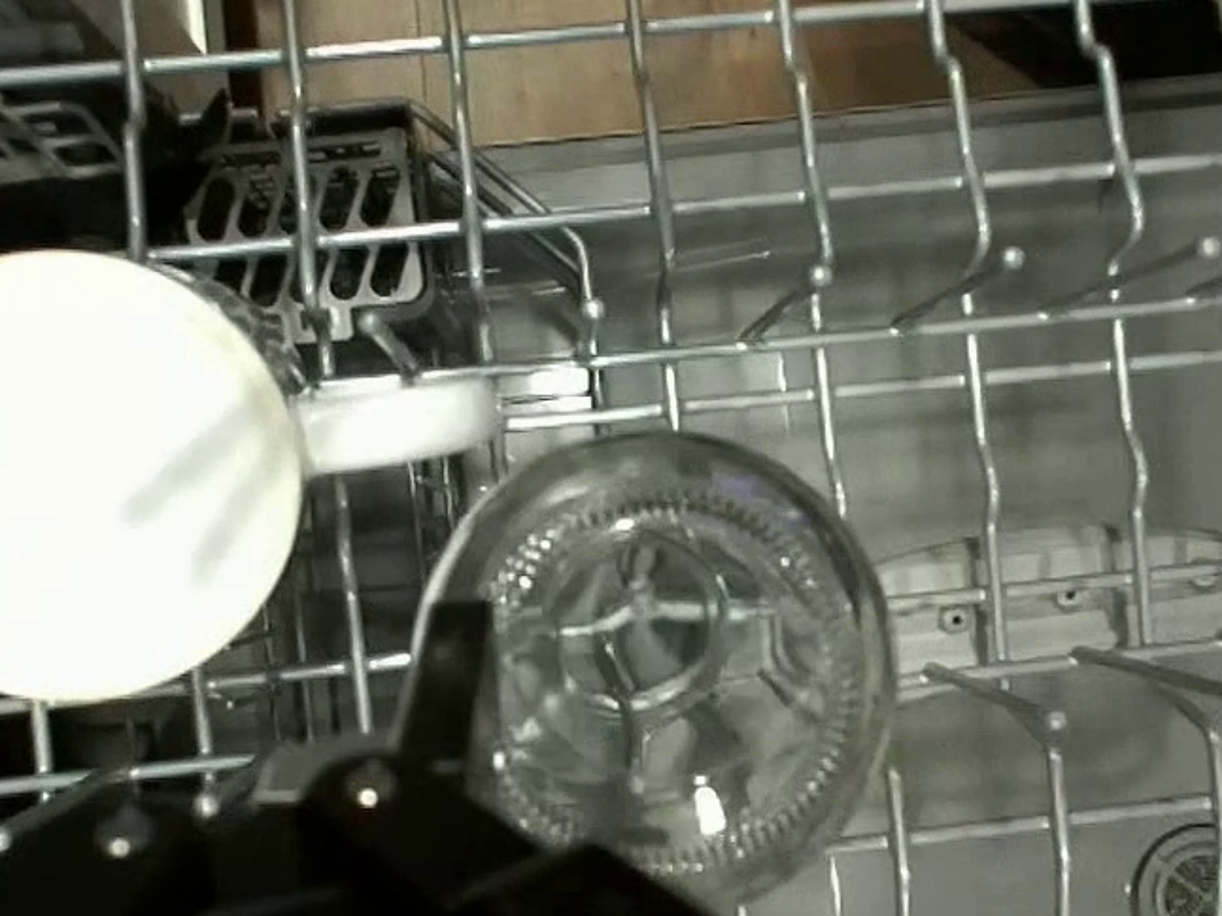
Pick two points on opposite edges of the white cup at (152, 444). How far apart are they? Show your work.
Real span ≈ 7.9 cm
Edge pixels: (65, 699), (207, 284)
Apparent span = √((207 - 65)² + (699 - 284)²) = 439 px
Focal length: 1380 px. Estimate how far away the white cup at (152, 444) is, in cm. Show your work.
Distance = focal length · real span / apparent span = 1380 · 7.9 / 439 = 24.8 cm
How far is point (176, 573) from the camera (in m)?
0.25
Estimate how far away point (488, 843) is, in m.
0.11
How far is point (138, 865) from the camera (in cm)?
10.3
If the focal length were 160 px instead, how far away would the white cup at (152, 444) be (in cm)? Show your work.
Distance = focal length · real span / apparent span = 160 · 7.9 / 439 = 2.9 cm
